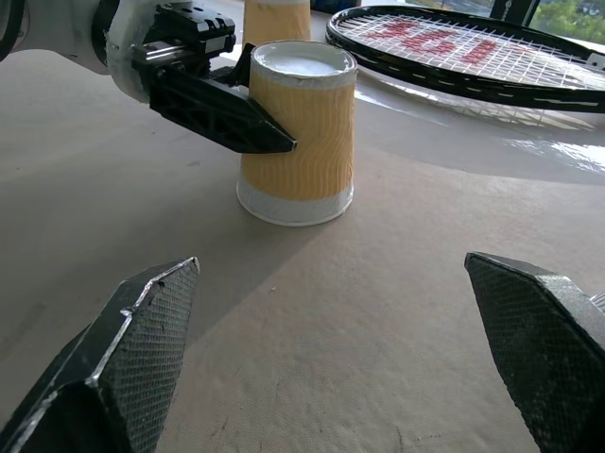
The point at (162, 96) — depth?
Maybe 7.3 inches.
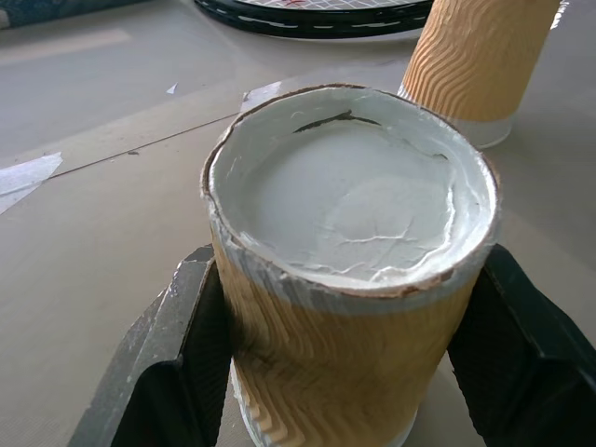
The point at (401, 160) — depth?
Maybe 3.1 inches.
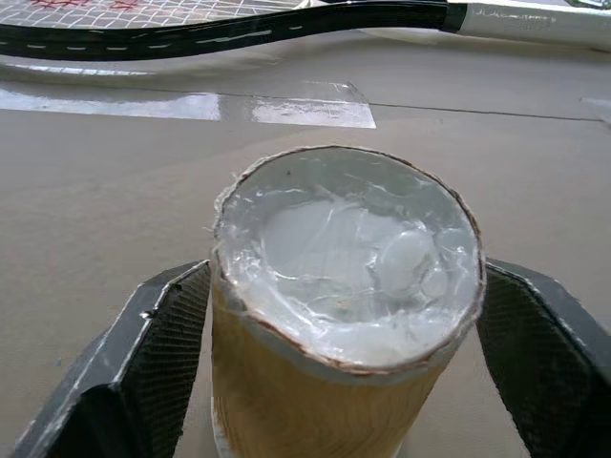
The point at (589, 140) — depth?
Maybe 9.4 inches.
